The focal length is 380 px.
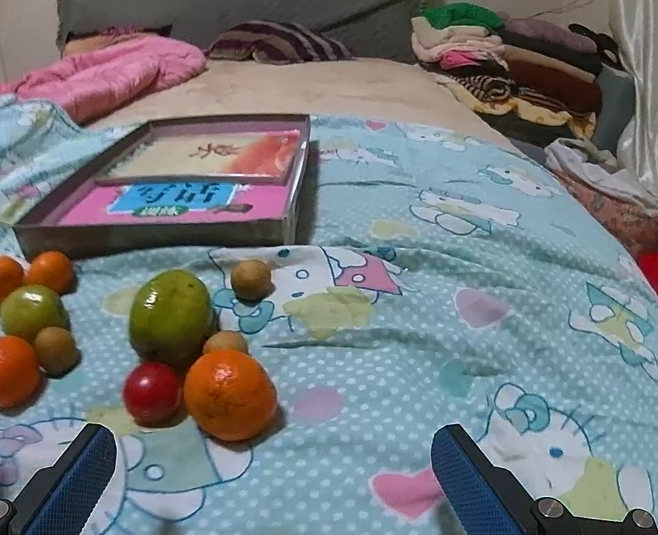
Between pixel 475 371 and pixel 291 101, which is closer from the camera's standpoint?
pixel 475 371

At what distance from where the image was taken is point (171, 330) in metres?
0.167

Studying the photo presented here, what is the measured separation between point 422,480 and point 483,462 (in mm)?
59

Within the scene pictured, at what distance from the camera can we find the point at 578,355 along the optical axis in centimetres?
18.8

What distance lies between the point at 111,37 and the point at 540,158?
2.256m

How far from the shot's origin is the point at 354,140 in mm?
479

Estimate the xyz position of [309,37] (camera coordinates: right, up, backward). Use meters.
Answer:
(-0.048, 0.990, -1.405)

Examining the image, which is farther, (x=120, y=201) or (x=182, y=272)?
(x=120, y=201)

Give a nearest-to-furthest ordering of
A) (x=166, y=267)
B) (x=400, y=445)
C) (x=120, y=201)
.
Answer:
(x=400, y=445) → (x=166, y=267) → (x=120, y=201)

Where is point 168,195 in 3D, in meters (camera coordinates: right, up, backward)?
(-0.145, 0.070, -0.323)

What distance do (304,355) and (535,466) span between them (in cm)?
12.6

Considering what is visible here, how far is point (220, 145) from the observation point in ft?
1.344

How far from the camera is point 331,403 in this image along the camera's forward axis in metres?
0.160

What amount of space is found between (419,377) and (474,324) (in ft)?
0.175

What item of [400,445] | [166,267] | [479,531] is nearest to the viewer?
[479,531]

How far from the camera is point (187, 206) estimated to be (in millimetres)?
306

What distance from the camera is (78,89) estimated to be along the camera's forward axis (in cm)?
59.1

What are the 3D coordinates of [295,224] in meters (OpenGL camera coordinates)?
(-0.024, 0.031, -0.271)

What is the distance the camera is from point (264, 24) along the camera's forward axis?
140.5 cm

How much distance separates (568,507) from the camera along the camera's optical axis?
0.392ft

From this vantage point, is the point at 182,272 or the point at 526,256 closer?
the point at 182,272

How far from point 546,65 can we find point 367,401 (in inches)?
70.95

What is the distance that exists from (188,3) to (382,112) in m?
1.763
